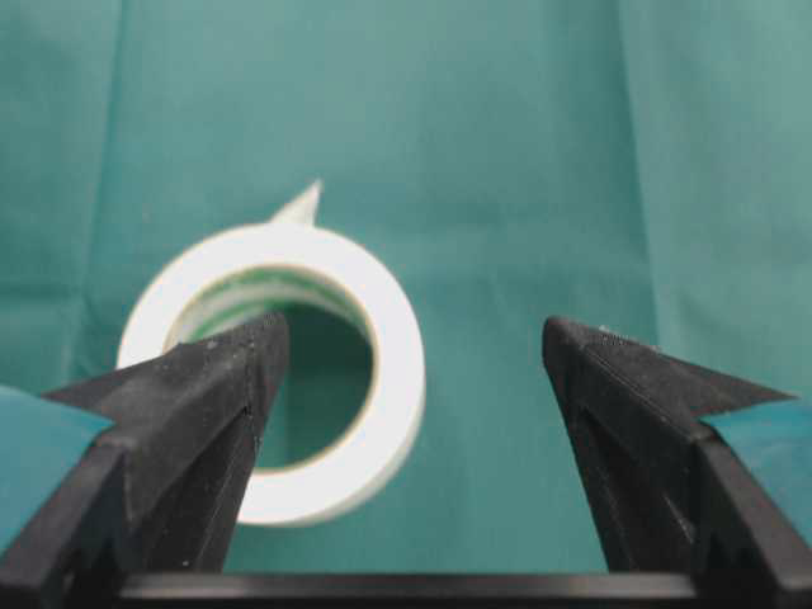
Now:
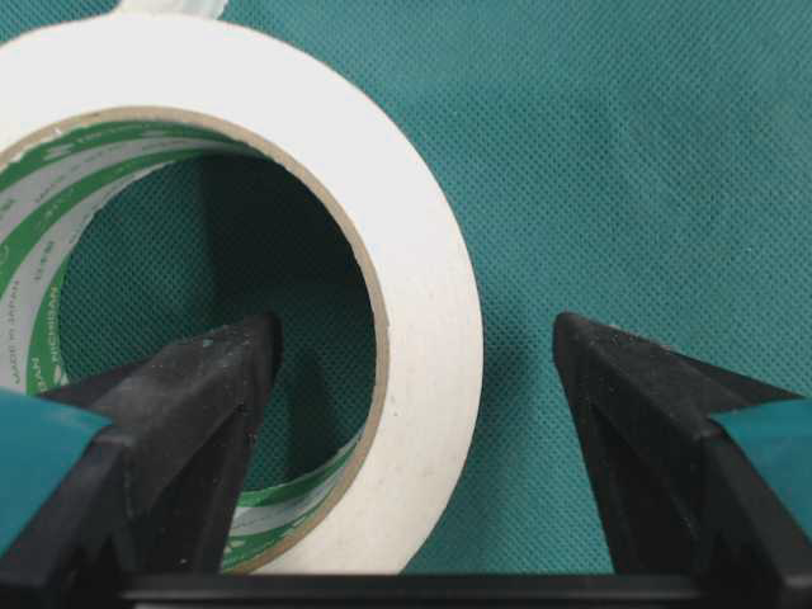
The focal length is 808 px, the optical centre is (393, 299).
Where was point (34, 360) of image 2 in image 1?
hidden
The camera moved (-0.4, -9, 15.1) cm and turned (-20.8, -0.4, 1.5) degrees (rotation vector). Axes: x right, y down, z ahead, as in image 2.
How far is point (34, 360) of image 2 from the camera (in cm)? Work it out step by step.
Same point in image 1: hidden, so can't triangulate
Depth by eye ≈ 17.0 cm
